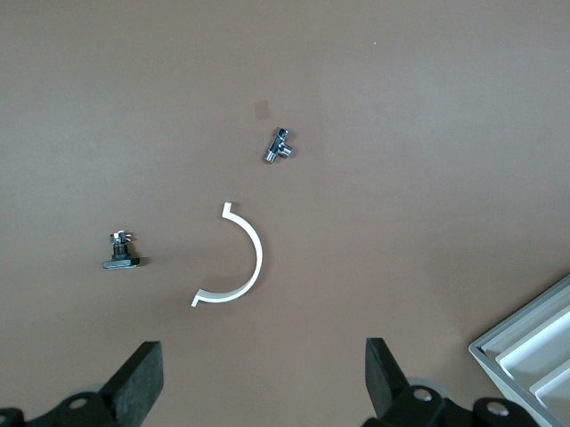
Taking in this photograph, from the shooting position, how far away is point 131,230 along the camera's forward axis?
608 mm

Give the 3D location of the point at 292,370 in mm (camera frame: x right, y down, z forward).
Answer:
(9, 286, 641)

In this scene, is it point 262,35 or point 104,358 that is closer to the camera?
point 262,35

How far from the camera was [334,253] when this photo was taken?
61.4 cm

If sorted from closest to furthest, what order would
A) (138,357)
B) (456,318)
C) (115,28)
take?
(138,357)
(115,28)
(456,318)

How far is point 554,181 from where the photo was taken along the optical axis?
1.960 ft

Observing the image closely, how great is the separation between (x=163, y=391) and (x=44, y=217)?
0.384 m

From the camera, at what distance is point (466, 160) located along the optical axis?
0.593 meters

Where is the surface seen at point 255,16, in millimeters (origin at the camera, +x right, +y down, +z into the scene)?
(-54, -331, 563)

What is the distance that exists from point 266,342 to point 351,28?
56.4 centimetres

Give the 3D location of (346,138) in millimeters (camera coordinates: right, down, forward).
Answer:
(99, -135, 589)

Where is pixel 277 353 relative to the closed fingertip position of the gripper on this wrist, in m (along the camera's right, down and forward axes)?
(-0.009, 0.190, 0.472)

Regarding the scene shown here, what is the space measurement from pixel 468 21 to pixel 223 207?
0.512 meters

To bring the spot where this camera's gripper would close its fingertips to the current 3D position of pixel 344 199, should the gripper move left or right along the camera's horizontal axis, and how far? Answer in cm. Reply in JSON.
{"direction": "right", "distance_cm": 10.8}

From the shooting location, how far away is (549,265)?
61.6cm

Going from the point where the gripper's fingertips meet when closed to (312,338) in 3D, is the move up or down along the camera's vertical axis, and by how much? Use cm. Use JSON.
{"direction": "down", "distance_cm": 16.1}

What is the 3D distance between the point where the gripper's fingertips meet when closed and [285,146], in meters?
0.457

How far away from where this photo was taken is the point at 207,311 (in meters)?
0.626

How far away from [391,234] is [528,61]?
0.366 m

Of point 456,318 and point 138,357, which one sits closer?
point 138,357

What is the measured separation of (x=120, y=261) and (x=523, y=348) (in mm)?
675

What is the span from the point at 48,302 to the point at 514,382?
2.587ft

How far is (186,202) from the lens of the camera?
23.69 inches

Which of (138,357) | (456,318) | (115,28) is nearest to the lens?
(138,357)

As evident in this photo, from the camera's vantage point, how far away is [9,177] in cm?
59.6

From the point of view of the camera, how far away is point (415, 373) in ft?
2.102
